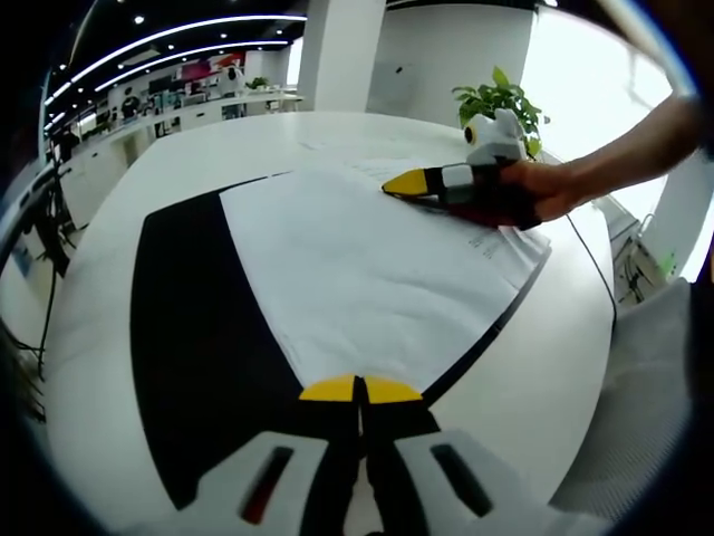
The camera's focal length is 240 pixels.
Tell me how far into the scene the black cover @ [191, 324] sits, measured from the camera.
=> 12.5 cm.
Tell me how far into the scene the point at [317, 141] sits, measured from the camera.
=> 45.5 cm.
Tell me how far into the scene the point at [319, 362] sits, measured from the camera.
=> 12.5 cm.
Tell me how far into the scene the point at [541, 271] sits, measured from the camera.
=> 22.9 cm.
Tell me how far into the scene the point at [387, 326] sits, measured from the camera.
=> 14.8 cm.
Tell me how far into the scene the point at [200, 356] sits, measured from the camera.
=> 11.2 cm.
